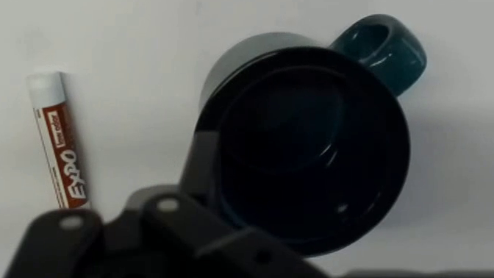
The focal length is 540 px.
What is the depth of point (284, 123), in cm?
30.3
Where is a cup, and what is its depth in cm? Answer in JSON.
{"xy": [301, 107], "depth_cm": 30.1}
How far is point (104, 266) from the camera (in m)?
0.108
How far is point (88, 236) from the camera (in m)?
0.103
